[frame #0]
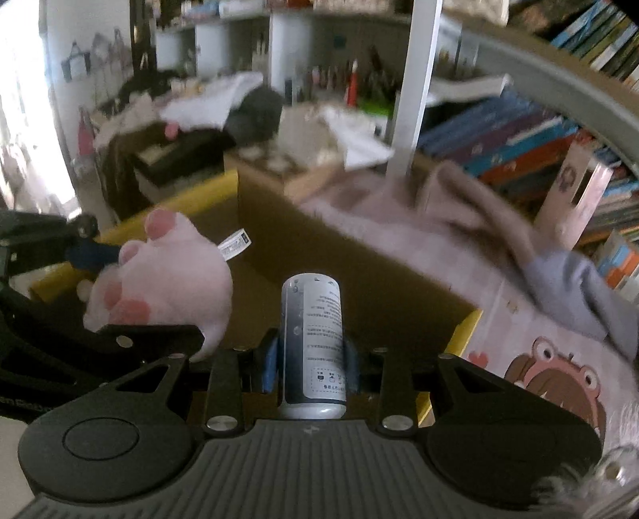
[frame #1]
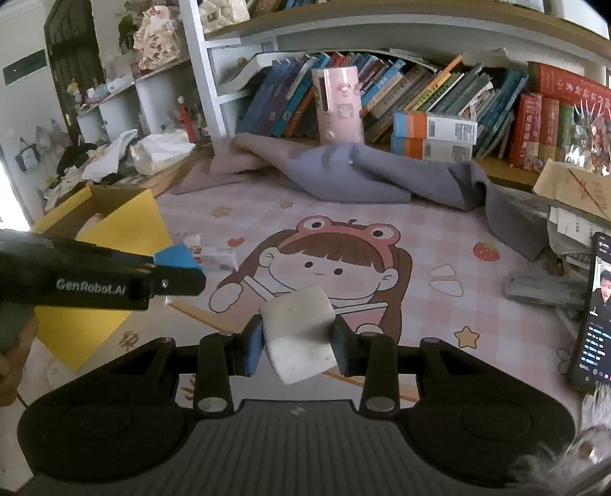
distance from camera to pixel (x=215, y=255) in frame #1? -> 329 mm
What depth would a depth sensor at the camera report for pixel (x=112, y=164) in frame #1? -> 705 mm
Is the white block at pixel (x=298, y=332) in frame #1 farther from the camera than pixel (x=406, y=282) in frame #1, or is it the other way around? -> pixel (x=406, y=282) in frame #1
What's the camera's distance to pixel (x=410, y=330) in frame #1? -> 241 mm
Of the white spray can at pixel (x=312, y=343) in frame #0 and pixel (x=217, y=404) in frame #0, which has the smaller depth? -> pixel (x=217, y=404) in frame #0
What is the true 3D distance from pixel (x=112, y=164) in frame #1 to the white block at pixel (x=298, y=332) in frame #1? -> 858 mm
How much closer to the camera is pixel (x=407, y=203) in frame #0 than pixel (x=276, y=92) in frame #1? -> 176 mm
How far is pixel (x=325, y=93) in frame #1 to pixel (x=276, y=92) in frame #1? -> 196 mm
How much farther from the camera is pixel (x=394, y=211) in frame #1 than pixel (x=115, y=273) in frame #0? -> 256 mm
